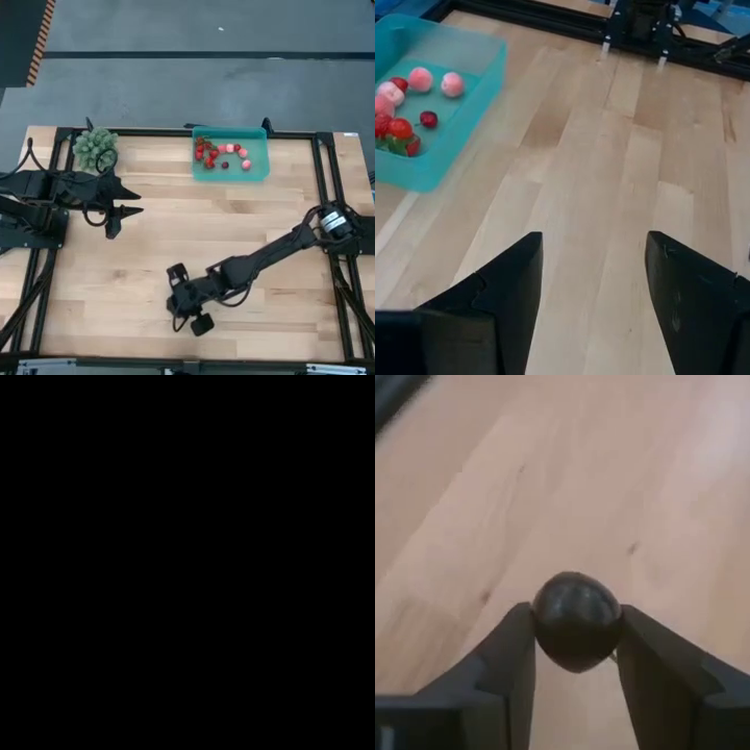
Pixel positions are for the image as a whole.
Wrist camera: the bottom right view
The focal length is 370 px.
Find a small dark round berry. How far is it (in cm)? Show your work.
Position in the image: (577, 619)
Endpoints: (542, 587), (609, 654)
Apparent size = √((609 − 542)² + (654 − 587)²) = 95 px
Real size ≈ 2.4 cm
Distance from the camera = focal length × real size ÷ apparent size = 370 × 2.4 ÷ 95 = 9.3 cm
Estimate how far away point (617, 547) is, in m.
0.177
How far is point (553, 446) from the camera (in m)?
0.194
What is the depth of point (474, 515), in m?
0.174
